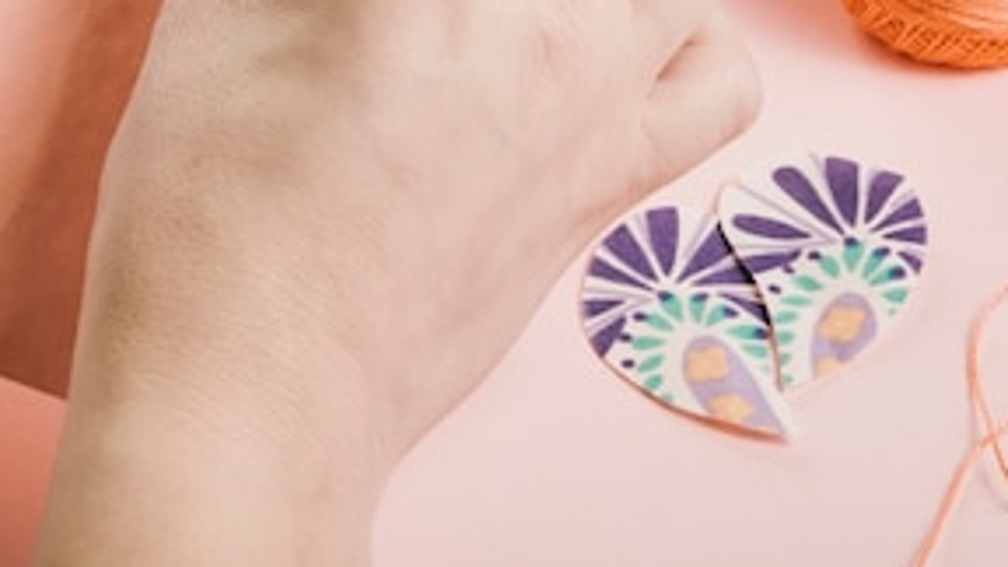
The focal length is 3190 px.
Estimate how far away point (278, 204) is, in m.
0.475
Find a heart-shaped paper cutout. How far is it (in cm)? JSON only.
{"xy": [757, 285], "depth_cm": 56.4}
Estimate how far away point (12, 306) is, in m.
0.535
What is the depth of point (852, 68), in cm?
59.7
